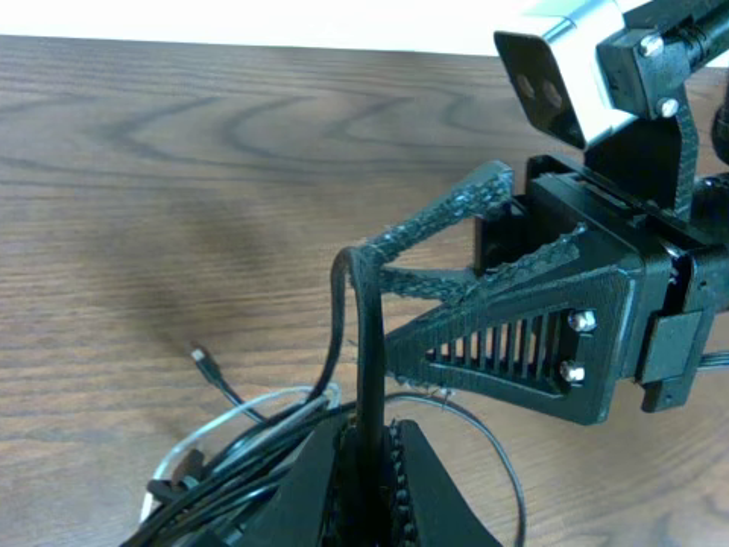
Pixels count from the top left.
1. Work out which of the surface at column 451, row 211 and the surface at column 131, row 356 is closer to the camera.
the surface at column 451, row 211
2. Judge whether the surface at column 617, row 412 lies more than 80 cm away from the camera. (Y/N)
N
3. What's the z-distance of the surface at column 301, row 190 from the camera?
approximately 45.6 cm
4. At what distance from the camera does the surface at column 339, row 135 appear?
approximately 48.9 cm
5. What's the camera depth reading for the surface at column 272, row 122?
approximately 47.1 cm
